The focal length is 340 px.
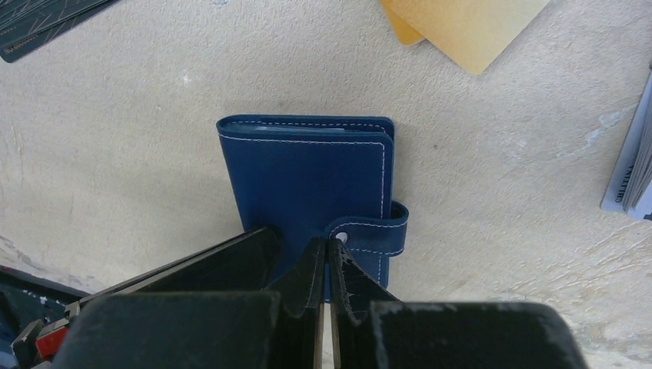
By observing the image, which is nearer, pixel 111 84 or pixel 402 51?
pixel 402 51

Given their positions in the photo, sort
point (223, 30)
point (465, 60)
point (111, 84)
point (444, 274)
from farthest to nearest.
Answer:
1. point (444, 274)
2. point (111, 84)
3. point (223, 30)
4. point (465, 60)

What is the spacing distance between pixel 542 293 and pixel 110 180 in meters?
0.25

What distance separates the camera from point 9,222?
234mm

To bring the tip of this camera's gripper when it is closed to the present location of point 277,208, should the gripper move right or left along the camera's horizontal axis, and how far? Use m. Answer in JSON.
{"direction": "left", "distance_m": 0.024}

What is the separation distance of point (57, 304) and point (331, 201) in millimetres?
278

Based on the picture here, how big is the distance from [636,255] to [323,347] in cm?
15.9

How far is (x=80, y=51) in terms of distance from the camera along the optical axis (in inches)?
5.86

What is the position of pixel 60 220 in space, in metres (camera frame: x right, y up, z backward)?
(-0.182, -0.021, -0.221)

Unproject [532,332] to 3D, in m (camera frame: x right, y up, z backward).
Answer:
(0.019, -0.014, -0.031)

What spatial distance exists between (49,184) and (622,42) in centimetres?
28.8

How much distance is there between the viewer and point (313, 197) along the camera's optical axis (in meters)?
0.15

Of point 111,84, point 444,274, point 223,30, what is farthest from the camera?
point 444,274

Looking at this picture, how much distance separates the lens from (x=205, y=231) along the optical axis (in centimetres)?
19.8

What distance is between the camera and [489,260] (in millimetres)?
168

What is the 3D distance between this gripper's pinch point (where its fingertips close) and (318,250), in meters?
0.03

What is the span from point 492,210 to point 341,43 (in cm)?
9.9

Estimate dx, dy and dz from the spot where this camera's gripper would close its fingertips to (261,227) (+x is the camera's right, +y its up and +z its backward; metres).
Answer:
(-0.033, 0.007, -0.017)

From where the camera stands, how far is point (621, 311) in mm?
170

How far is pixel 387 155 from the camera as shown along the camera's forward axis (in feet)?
0.43

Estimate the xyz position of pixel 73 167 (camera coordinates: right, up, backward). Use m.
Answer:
(-0.150, 0.012, -0.191)

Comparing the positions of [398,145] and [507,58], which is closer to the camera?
[507,58]

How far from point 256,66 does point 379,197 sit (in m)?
0.07

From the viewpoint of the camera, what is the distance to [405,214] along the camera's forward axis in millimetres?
148

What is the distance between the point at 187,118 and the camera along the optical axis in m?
0.16

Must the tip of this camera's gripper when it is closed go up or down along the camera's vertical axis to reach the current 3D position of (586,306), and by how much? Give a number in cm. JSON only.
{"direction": "down", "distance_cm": 3.5}

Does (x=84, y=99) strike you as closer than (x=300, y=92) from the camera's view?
No
